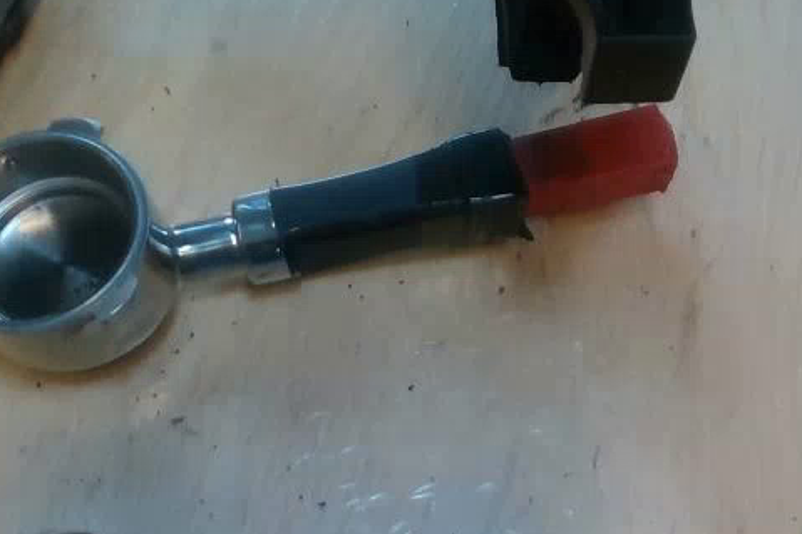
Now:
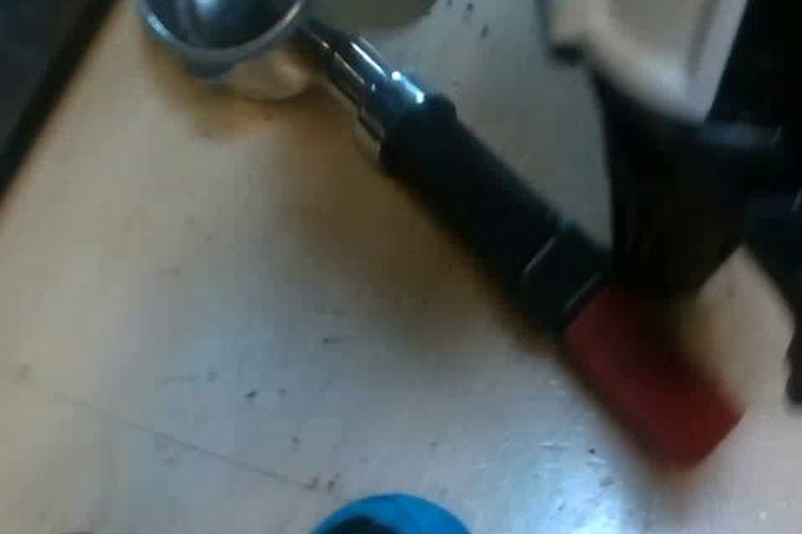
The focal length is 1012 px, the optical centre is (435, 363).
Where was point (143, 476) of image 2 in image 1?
out of view
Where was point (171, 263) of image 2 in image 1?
out of view
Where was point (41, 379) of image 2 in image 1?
out of view
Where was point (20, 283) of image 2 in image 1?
out of view
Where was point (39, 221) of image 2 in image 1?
out of view
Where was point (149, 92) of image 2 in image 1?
out of view
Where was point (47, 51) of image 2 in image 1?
out of view
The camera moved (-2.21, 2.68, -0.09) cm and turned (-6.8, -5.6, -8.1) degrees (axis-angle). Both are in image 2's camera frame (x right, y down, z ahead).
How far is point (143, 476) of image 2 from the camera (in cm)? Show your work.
Match in image 1: out of view, so can't triangulate
Estimated depth: about 26.5 cm
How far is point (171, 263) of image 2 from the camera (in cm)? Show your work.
Match in image 1: out of view, so can't triangulate
Estimated depth: about 28.2 cm
